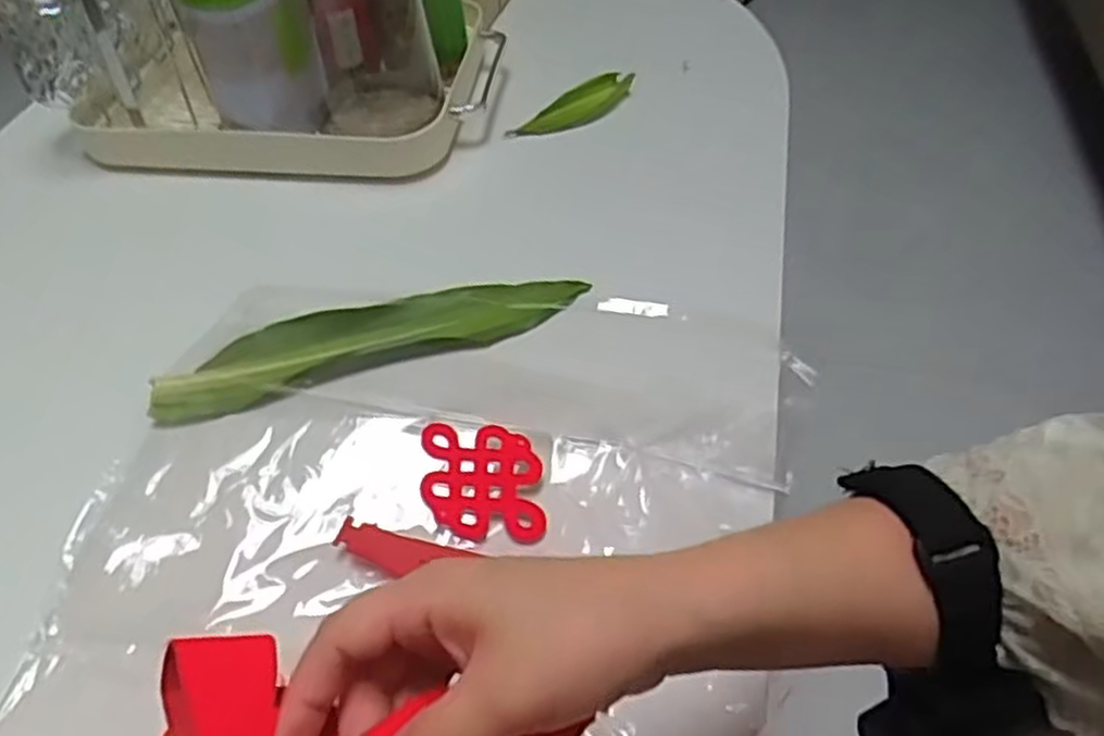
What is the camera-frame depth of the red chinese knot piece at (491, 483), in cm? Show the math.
Edges: (420, 483), (541, 483)
Real size across the line of sight ≈ 6.5 cm
Size in the image = 541 - 420 = 121 px
Focal length ≈ 820 px
Depth = focal length × real size / size in the image = 820 × 6.5 / 121 = 44.0 cm
